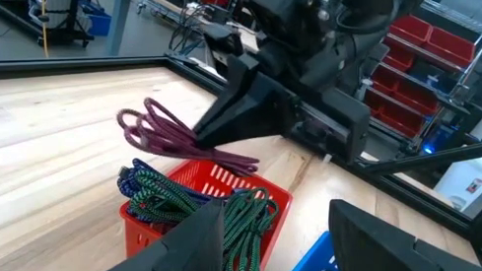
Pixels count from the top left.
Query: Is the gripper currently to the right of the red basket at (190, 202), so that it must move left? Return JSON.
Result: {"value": true}
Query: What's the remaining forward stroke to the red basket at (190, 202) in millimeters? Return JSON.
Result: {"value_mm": 104}
